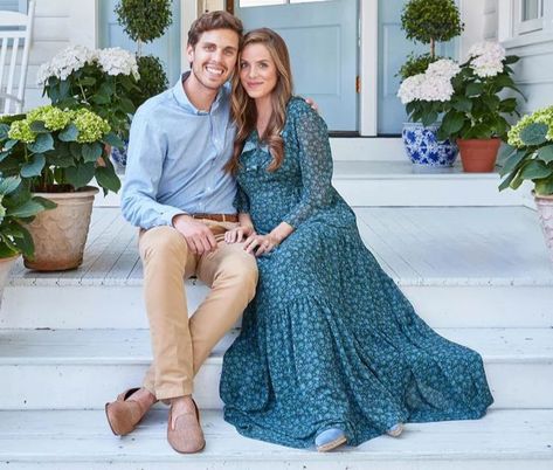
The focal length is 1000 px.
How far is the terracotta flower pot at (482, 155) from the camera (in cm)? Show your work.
Endpoints: (457, 142), (501, 142)
Real size ≈ 22.6 cm
Apparent size = 501 - 457 = 44 px
Distance from the camera = focal length · real size / apparent size = 1000 · 22.6 / 44 = 513.6 cm
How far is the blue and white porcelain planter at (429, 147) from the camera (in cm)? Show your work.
Endpoints: (404, 146), (456, 146)
Real size ≈ 27.7 cm
Apparent size = 456 - 404 = 52 px
Distance from the camera = focal length · real size / apparent size = 1000 · 27.7 / 52 = 532.7 cm
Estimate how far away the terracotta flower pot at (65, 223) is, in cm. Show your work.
Endpoints: (66, 192), (49, 272)
Real size ≈ 26.1 cm
Apparent size = √((66 - 49)² + (272 - 192)²) = 82 px
Distance from the camera = focal length · real size / apparent size = 1000 · 26.1 / 82 = 318.3 cm
